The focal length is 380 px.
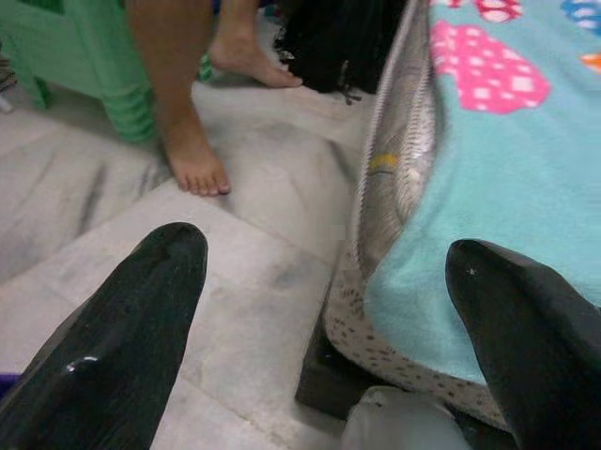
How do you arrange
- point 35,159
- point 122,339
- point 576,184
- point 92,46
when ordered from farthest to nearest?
point 35,159 > point 92,46 > point 576,184 > point 122,339

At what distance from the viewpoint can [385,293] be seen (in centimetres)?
23.1

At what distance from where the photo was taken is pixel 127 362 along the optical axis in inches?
2.41

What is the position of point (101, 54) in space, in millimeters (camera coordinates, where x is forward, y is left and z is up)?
(735, 392, 328)

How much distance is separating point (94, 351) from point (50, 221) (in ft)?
2.77

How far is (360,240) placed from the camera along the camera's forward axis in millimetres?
285

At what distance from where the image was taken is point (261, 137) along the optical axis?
91.0 centimetres

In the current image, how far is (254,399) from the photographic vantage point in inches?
22.56

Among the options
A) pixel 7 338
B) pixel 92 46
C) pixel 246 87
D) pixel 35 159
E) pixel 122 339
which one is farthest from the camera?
pixel 246 87

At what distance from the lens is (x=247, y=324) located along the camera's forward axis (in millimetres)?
642

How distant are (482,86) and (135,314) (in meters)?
0.35

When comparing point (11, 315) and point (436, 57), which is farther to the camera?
point (11, 315)

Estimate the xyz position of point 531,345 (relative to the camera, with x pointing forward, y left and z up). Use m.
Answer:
(0.068, -0.040, -0.022)

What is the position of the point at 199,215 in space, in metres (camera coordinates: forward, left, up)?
(0.779, 0.215, 0.019)

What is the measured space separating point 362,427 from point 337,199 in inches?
23.44

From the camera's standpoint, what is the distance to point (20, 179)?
813 mm

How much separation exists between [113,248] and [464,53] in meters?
0.66

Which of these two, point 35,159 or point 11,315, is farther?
point 35,159

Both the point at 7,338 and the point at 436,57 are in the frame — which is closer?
the point at 436,57

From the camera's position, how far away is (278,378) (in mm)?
590

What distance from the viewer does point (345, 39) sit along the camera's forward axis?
0.89 meters

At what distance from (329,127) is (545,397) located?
0.92m

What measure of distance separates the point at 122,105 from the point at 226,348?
562mm
